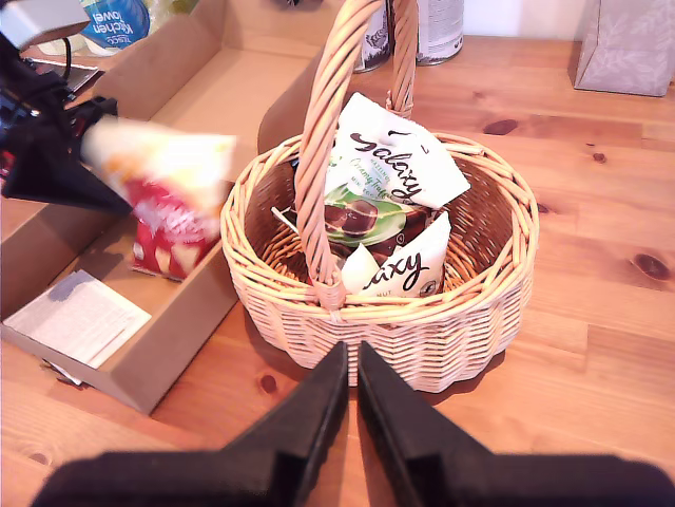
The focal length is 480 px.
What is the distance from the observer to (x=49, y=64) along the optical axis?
81.3 centimetres

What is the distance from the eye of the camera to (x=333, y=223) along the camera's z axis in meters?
0.320

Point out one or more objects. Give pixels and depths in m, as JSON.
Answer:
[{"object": "basket", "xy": [423, 327], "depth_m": 0.277}]

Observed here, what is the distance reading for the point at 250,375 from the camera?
15.06 inches

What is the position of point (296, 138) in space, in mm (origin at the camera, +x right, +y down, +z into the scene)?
(-38, -94, 382)

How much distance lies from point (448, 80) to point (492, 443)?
1.548 ft

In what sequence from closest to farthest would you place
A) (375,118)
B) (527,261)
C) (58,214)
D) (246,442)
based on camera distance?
(246,442)
(527,261)
(375,118)
(58,214)

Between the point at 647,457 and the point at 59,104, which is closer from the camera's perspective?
the point at 647,457

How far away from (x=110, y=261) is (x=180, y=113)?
19.0cm

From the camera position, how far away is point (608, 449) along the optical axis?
1.031ft

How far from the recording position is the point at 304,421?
8.7 cm

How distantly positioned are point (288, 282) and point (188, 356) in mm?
154

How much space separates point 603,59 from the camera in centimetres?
54.2

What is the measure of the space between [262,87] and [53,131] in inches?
10.68

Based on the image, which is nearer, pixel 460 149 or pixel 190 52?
pixel 460 149

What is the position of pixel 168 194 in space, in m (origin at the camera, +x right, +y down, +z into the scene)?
(-0.144, -0.050, 0.389)

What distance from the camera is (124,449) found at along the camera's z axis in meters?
0.356

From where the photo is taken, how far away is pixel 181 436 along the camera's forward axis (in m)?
0.356
